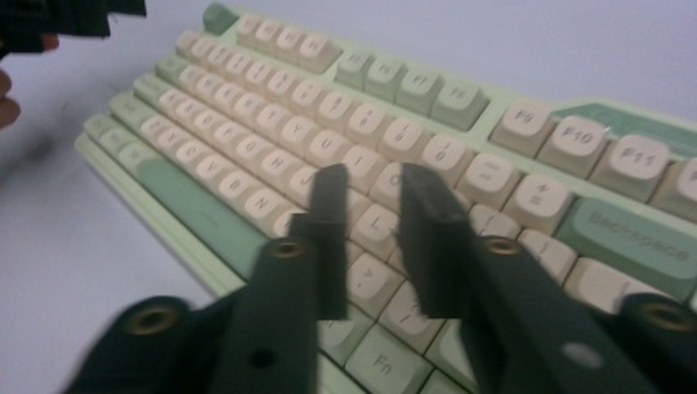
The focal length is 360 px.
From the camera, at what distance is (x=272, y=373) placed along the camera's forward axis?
47mm

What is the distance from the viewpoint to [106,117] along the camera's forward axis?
217 mm

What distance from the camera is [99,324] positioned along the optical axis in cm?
17.2

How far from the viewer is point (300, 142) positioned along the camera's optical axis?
0.164 meters

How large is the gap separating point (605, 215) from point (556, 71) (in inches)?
4.62

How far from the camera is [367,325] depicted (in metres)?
0.118

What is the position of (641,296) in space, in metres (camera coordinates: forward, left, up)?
(0.062, -0.051, -0.017)

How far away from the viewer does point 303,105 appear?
17.3 cm

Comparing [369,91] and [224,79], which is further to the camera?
[224,79]

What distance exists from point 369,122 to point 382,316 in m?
0.081

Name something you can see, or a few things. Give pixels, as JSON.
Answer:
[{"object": "keyboard", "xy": [346, 156]}]

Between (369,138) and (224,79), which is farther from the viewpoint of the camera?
(224,79)

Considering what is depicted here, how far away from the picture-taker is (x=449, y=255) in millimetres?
77

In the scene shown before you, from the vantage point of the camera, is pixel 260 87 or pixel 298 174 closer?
pixel 298 174

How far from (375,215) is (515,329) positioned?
83 mm

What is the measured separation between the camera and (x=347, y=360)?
0.371 feet

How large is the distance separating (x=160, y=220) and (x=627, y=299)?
0.573 feet

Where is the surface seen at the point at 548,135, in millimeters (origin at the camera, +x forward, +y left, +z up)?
(131, -74, 23)
